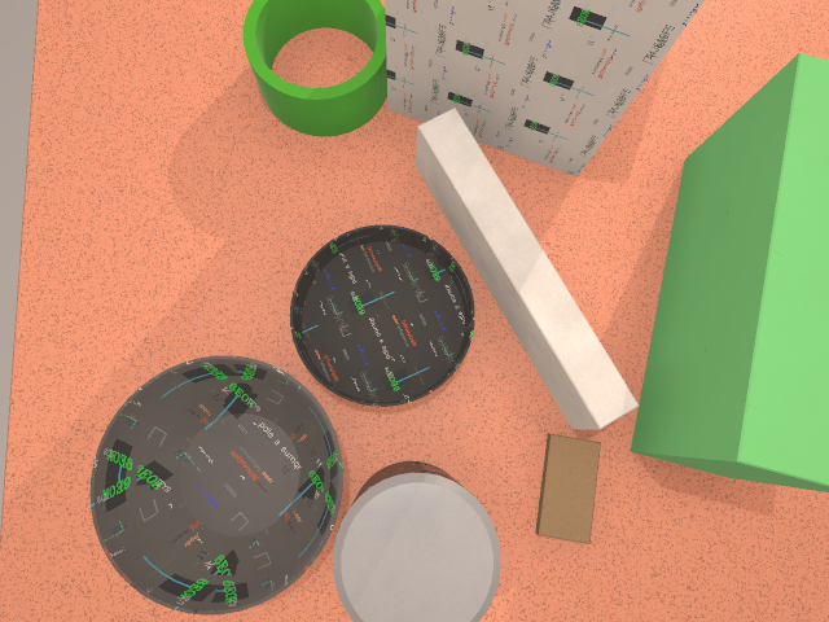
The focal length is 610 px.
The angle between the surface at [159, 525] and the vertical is 39°.
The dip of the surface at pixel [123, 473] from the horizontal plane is 61°.
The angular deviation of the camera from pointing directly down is 11°.
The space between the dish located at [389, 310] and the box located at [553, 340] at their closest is 1.4 centimetres.
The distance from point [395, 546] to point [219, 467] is 15.2 centimetres.
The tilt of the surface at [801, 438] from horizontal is 0°.
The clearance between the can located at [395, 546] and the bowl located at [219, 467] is 0.5 centimetres.
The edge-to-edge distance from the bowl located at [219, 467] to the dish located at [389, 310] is 1.4 centimetres.
